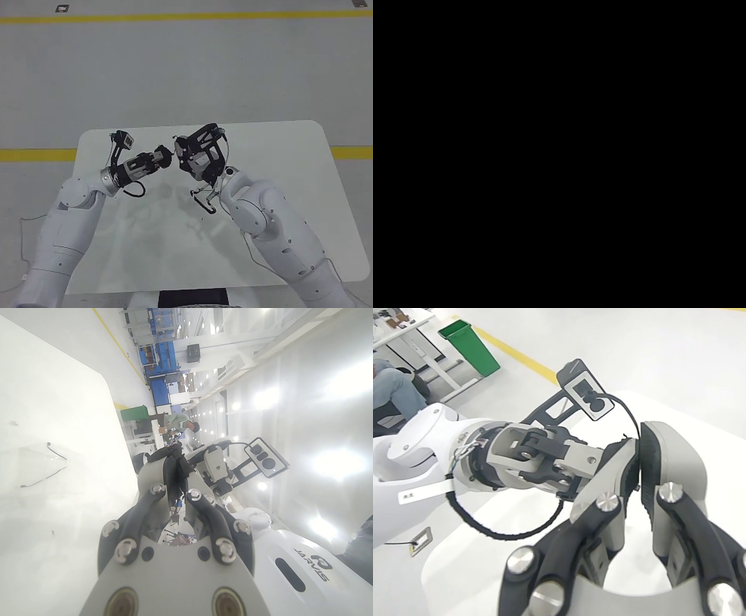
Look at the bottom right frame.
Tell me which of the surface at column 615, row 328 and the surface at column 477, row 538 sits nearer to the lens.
The surface at column 477, row 538
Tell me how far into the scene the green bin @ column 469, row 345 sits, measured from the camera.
About 2.55 metres
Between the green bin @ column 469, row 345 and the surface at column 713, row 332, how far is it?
About 2.27 metres
